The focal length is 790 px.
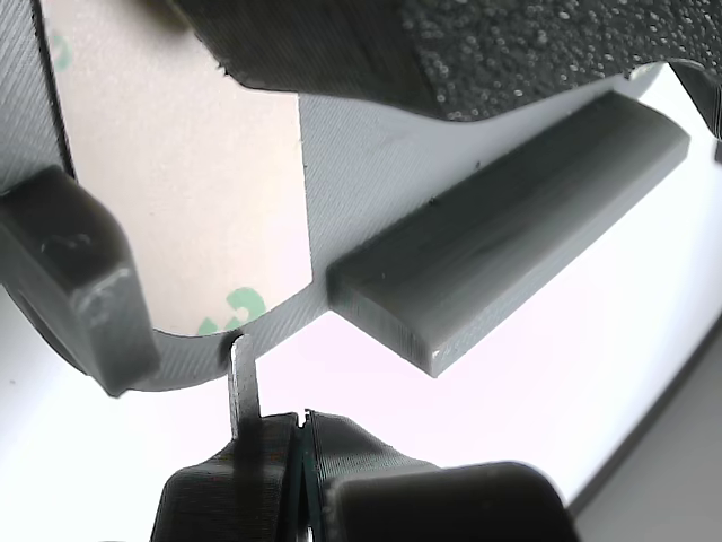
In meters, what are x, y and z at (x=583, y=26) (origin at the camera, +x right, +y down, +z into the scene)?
(0.017, -0.021, 0.057)

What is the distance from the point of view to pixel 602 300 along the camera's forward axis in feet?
1.343

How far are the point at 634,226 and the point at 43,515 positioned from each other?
32.8 cm

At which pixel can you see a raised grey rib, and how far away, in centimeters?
(508, 226), 12.5 centimeters

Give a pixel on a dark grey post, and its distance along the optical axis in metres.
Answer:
[68, 272], 0.059 metres

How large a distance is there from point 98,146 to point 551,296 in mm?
289

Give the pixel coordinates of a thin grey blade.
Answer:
[243, 385]

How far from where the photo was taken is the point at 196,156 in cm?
8.6

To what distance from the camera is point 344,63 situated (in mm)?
60

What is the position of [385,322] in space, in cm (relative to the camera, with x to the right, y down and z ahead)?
(0.2, 0.5, 11.2)

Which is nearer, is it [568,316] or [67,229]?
[67,229]

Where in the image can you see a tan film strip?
[193,192]

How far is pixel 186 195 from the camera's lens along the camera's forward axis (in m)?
0.088

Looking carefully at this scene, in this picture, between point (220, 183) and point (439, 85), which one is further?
point (220, 183)

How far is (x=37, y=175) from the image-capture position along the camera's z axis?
71 mm

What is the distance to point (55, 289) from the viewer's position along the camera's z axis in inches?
2.34

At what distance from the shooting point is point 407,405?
0.935ft

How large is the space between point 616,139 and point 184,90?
97 mm

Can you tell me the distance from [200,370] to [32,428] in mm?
75

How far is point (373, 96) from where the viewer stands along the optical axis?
2.51 inches
